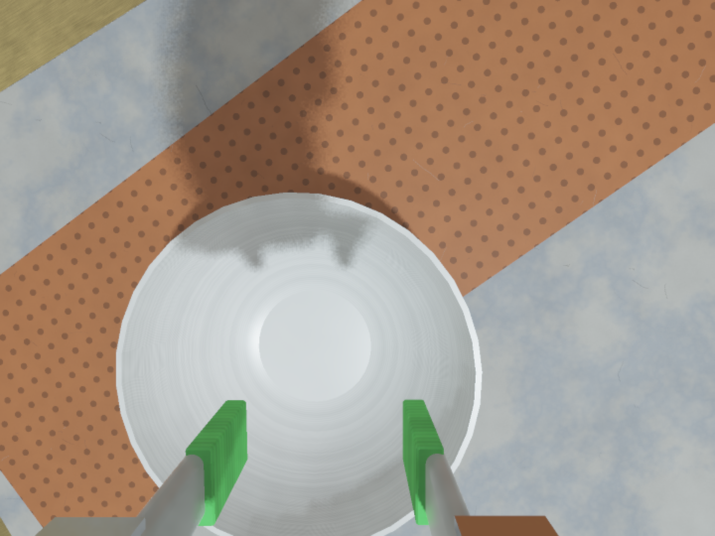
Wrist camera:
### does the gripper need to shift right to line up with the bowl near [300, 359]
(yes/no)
no

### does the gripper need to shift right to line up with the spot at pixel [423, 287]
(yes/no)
yes

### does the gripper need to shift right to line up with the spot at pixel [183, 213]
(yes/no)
no

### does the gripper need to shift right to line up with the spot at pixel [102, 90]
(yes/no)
no

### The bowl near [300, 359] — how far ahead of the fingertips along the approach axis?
approx. 0.16 m

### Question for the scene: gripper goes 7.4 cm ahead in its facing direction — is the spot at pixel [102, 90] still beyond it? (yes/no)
yes

